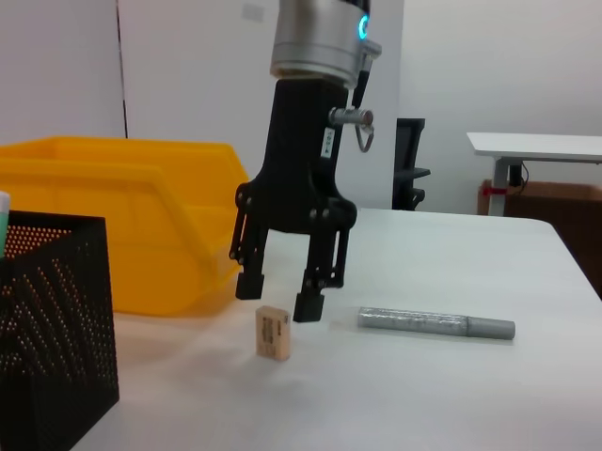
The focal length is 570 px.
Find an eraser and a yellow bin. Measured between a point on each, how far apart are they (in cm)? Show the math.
Eraser: pixel (274, 333), depth ≈ 37.5 cm
Yellow bin: pixel (142, 221), depth ≈ 41.7 cm
Gap in the image plane ≈ 12.2 cm
Depth gap = 41.7 - 37.5 = 4.2 cm
Total distance = √(gap in the image plane² + depth gap²) = √(12.2² + 4.2²) = 12.9 cm
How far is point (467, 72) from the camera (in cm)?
258.9
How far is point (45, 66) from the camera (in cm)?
68.9
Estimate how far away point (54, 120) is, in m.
0.712
